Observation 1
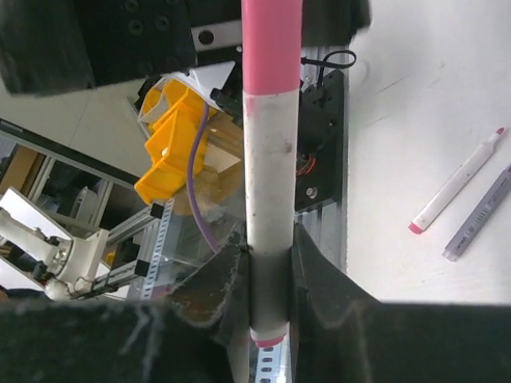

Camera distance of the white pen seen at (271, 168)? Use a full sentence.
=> The distance between the camera and the white pen seen at (271, 168) comes out to 0.098 metres.
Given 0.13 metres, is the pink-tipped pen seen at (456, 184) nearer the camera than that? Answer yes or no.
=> no
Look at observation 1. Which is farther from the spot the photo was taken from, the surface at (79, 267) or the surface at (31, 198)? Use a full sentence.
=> Of the two, the surface at (79, 267) and the surface at (31, 198), the farther is the surface at (31, 198).
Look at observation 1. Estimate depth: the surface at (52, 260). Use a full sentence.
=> The surface at (52, 260) appears at a camera distance of 1.011 metres.
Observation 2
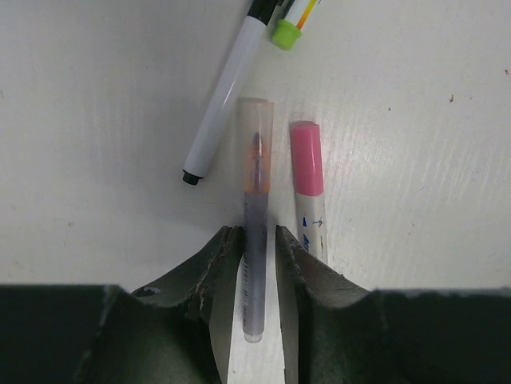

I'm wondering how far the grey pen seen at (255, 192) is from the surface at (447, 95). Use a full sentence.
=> A straight line from the surface at (447, 95) to the grey pen seen at (255, 192) would be 0.098 metres long.
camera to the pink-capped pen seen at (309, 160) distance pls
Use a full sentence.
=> The camera sees the pink-capped pen seen at (309, 160) at a depth of 0.135 metres.
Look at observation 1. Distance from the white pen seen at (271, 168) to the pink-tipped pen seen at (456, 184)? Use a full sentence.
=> Measured point to point, the pink-tipped pen seen at (456, 184) and the white pen seen at (271, 168) are 0.280 metres apart.
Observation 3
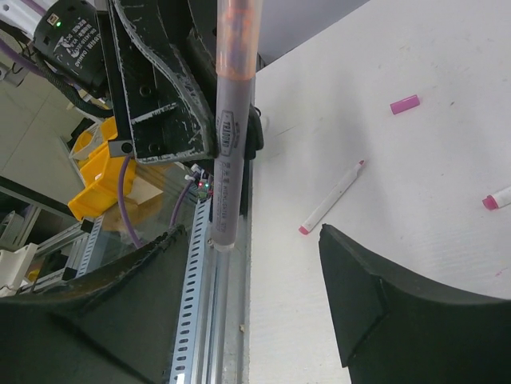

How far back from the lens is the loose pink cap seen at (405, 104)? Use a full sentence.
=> Seen from the camera, the loose pink cap seen at (405, 104) lies at a depth of 0.365 metres.
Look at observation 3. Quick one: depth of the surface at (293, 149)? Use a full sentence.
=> From where the picture was taken, the surface at (293, 149) is about 0.454 metres away.
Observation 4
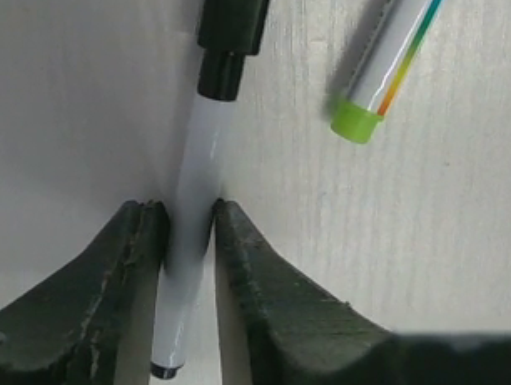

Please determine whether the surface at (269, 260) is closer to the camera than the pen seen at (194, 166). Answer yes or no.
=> yes
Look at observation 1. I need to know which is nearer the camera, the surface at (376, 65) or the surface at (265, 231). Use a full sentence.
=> Between the surface at (376, 65) and the surface at (265, 231), the one that comes first in depth is the surface at (265, 231).
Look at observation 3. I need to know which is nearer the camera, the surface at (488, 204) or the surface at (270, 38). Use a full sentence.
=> Comparing how far the surface at (488, 204) and the surface at (270, 38) are from the camera, the nearer is the surface at (488, 204).
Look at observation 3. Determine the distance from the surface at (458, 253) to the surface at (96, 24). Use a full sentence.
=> Measured in 3D, the distance from the surface at (458, 253) to the surface at (96, 24) is 0.340 metres.
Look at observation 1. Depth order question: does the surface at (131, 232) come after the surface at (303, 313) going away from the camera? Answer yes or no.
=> yes
